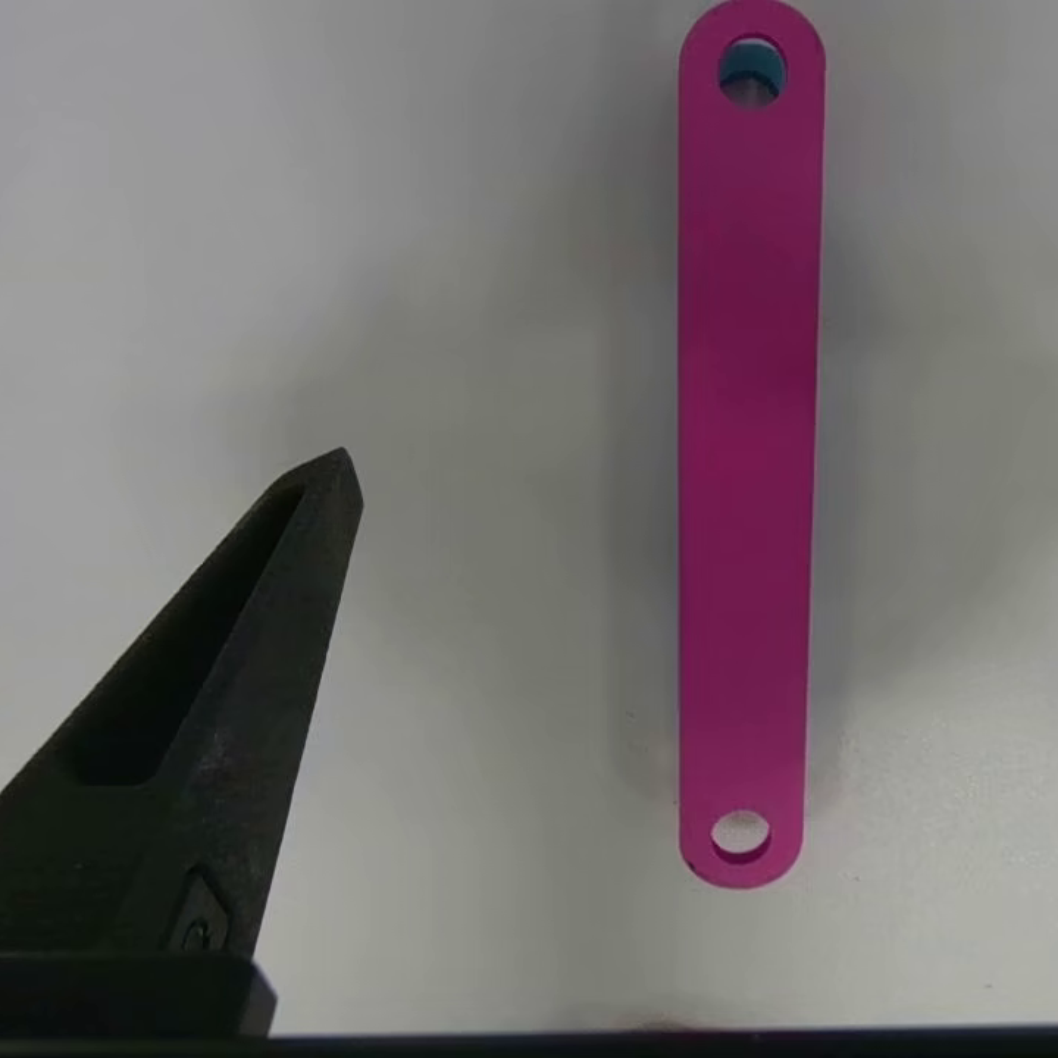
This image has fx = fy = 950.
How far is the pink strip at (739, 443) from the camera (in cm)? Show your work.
Real span ≈ 1.9 cm
Endpoints: (679, 442), (814, 445)
Span in pixels = √((814 − 679)² + (445 − 442)²) = 135 px
Distance = focal length × real span / span in pixels = 950 × 1.9 / 135 = 13.4 cm
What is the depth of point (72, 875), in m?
0.067
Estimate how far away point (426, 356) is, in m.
0.149
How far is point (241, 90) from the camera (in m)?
0.141
